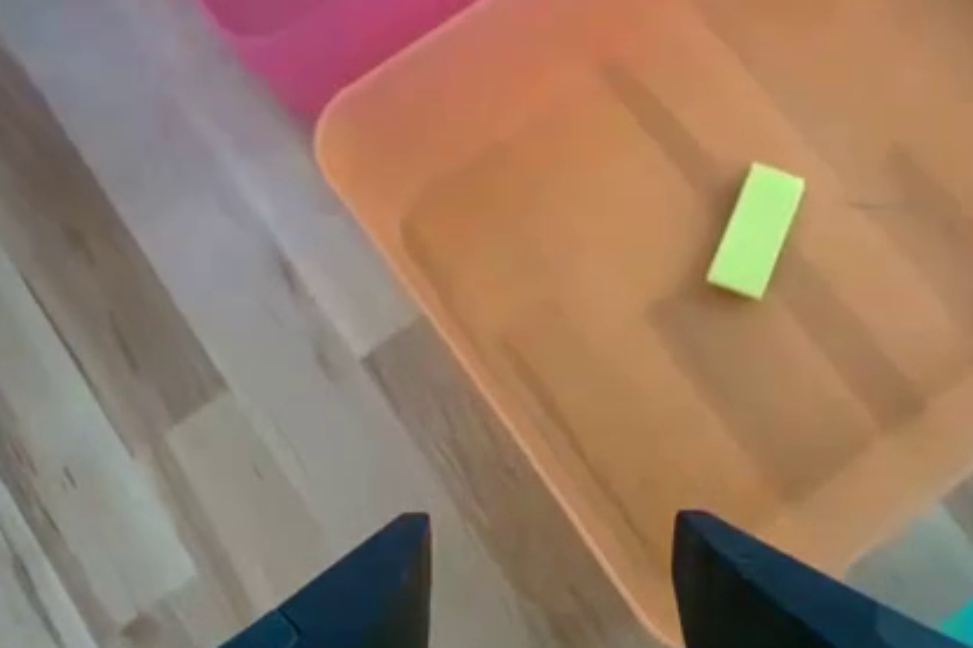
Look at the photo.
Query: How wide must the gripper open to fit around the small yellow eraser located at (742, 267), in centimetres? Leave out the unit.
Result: 2.0
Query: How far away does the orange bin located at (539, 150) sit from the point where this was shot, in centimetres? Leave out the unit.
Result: 27.9
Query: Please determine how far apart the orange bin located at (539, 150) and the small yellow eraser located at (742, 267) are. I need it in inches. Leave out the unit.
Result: 3.4
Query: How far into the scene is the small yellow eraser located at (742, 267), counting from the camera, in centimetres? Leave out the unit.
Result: 26.0
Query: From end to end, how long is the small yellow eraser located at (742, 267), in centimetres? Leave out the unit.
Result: 4.7
